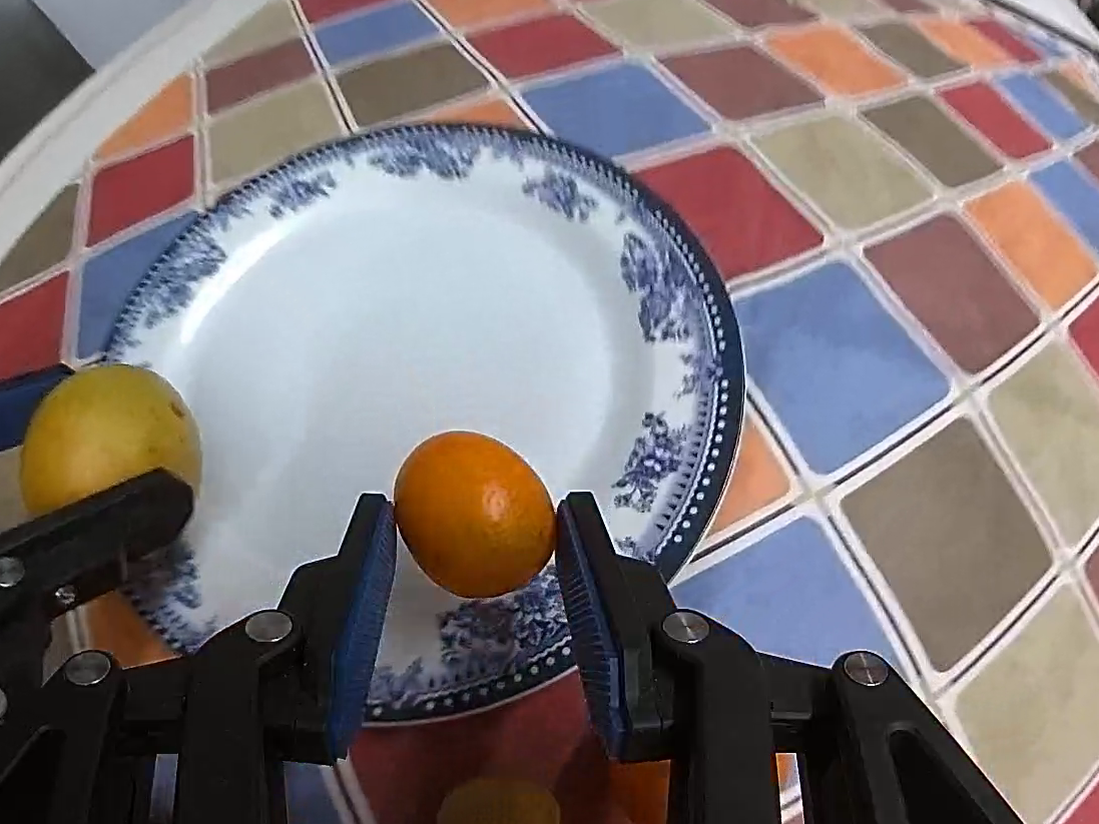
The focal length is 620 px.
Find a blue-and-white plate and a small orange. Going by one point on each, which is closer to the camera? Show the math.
Blue-and-white plate: pixel (396, 286), depth: about 21.5 cm
Small orange: pixel (474, 513), depth: about 11.4 cm
Comparison: 11.4 < 21.5
Answer: small orange
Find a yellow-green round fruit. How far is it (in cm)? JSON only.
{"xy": [112, 423], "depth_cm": 12.5}
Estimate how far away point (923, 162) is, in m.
0.231
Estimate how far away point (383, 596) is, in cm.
10.2
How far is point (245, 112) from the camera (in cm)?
31.0
